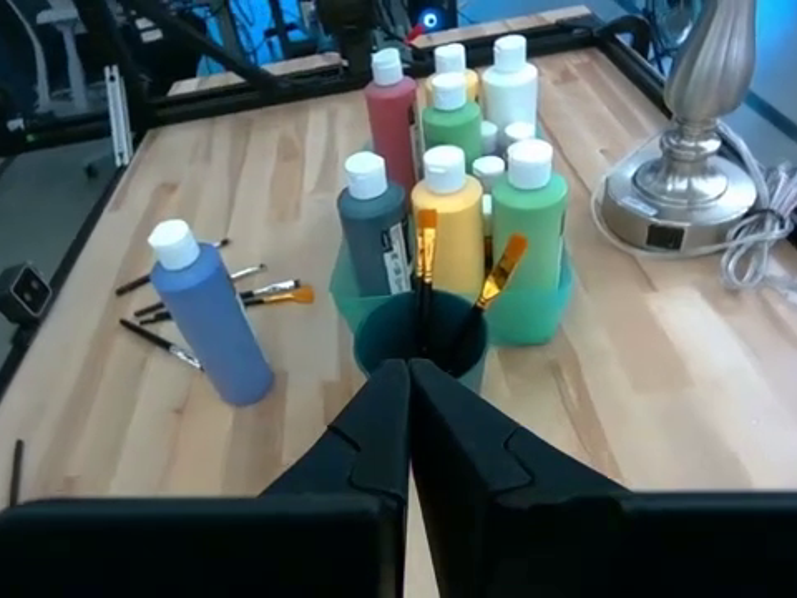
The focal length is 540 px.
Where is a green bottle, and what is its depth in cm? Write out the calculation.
Location: (452, 118)
Edges: (422, 122), (480, 122)
Size in pixels = 480 - 422 = 58 px
Real size ≈ 4.9 cm
Distance = focal length · real size / size in pixels = 540 · 4.9 / 58 = 45.6 cm
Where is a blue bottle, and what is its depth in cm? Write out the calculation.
Location: (190, 273)
Edges: (179, 328), (236, 297)
Size in pixels = √((236 - 179)² + (328 - 297)²) = 65 px
Real size ≈ 4.5 cm
Distance = focal length · real size / size in pixels = 540 · 4.5 / 65 = 37.4 cm
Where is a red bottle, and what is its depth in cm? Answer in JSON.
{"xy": [392, 88], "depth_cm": 50.2}
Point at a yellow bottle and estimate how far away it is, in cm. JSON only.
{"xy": [447, 193], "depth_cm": 36.1}
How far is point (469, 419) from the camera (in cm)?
7.7
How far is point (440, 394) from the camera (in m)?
0.086
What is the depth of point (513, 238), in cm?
34.0
